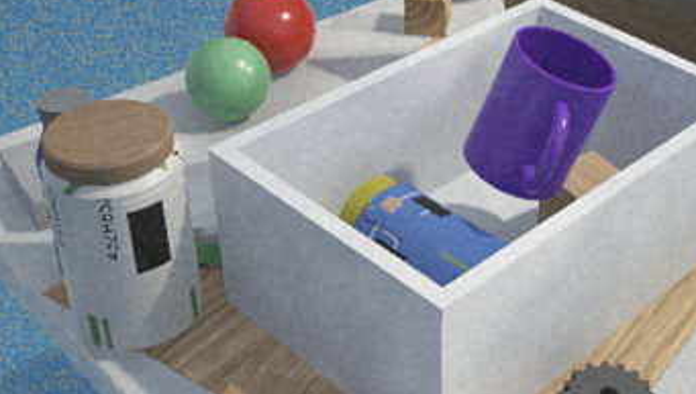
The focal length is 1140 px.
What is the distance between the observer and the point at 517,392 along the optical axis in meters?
0.675

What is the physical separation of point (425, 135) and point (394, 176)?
0.120 ft

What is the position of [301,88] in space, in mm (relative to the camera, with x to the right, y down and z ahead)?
(-39, -93, 991)

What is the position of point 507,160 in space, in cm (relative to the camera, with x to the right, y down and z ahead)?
(10.2, -2.3, 73.3)

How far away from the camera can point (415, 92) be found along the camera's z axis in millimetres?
792

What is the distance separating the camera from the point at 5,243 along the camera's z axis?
838 mm

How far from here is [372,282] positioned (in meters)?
0.623

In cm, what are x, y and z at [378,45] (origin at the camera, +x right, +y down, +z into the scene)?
(2.8, -13.8, 104.7)

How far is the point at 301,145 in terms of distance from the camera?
29.17 inches

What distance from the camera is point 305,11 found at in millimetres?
983

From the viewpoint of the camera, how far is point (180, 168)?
27.46 inches

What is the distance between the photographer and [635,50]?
78.9cm

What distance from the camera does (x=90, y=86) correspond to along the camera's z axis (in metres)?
2.221
